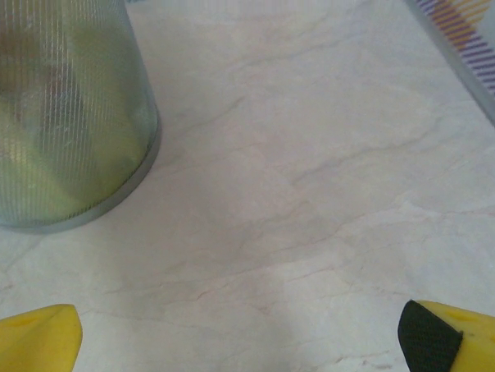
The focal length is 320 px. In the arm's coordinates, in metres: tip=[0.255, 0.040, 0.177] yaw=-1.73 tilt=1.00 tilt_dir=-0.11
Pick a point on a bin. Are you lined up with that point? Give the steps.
Bin: pixel (58, 123)
Going straight down, the gripper lands at: (257, 363)
Error right in the image ≈ -0.124 m
Error up in the image ≈ 0.137 m
Image right, in the arm's axes = (cos(yaw), sin(yaw)) = (cos(-1.73), sin(-1.73)) = (-0.159, -0.987)
Image up, in the arm's axes = (-sin(yaw), cos(yaw)) = (0.987, -0.159)
Move = error right * image right + error up * image up = -0.124 * (-0.159, -0.987) + 0.137 * (0.987, -0.159) = (0.155, 0.101) m
New position = tip + move = (0.255, 0.040) + (0.155, 0.101) = (0.410, 0.141) m
Length of the move = sqrt(0.155^2 + 0.101^2) = 0.185 m
Lined up (within 0.02 m)? 0.185 >= 0.02, so no
